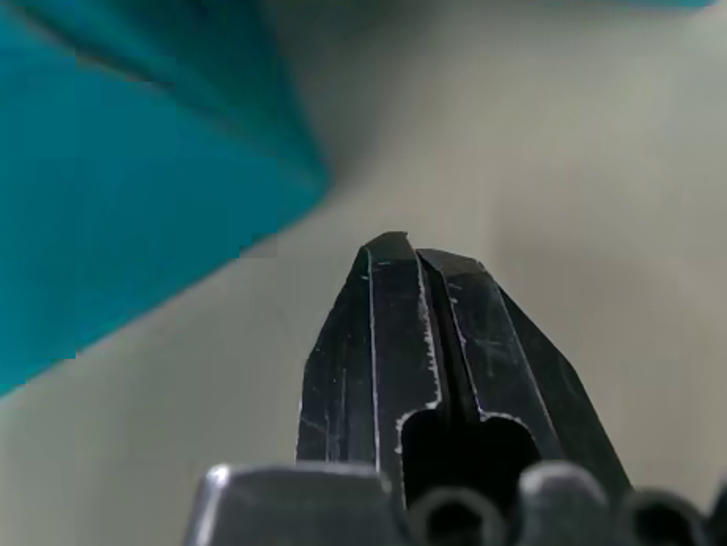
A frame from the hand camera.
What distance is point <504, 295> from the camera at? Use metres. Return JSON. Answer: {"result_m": 0.074}
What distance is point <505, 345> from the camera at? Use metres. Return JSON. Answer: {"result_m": 0.068}
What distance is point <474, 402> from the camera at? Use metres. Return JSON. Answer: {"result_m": 0.063}
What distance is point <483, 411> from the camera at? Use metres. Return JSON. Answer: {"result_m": 0.062}
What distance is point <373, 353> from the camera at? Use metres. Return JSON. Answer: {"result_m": 0.066}
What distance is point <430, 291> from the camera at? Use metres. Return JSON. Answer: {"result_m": 0.077}
